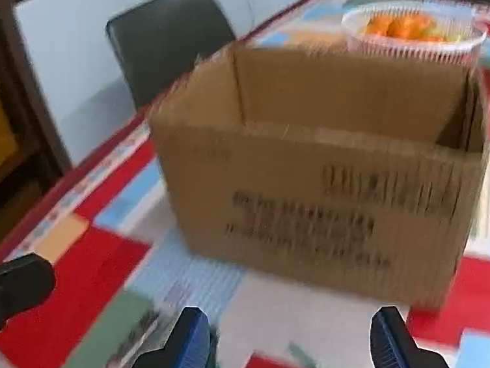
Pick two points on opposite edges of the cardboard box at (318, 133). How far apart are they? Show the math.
Real size ≈ 20.0 cm
Edge pixels: (292, 278), (333, 53)
Size in the image = √((333 - 292)² + (278 - 53)²) = 229 px
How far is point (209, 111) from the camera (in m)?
0.355
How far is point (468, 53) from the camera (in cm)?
55.4
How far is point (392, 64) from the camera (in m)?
0.322
